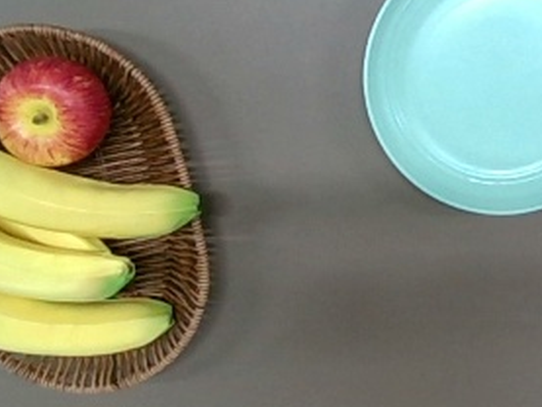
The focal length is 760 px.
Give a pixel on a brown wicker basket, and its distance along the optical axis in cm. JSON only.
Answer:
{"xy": [165, 139], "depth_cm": 56.4}

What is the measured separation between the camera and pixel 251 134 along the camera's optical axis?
0.579m

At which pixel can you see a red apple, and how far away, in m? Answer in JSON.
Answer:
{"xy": [49, 110], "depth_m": 0.531}

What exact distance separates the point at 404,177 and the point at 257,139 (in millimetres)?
114

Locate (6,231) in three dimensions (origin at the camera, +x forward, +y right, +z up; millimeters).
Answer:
(571, -181, -18)

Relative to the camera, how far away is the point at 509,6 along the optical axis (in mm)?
514

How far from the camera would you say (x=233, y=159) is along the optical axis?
0.587m

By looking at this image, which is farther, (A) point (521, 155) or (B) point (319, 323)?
(B) point (319, 323)

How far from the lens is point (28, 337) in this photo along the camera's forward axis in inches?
22.96

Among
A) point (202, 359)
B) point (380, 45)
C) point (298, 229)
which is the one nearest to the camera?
point (380, 45)

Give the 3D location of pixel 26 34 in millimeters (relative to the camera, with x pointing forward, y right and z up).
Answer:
(561, -169, 120)

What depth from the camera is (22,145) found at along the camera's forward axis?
53.9cm

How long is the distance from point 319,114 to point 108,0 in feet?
0.576

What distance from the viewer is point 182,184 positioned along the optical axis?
22.26 inches

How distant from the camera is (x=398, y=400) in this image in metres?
0.608

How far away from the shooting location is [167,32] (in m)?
0.573

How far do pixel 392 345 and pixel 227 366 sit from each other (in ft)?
0.435

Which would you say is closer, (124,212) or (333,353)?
(124,212)

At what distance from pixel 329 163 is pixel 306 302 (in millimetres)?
112
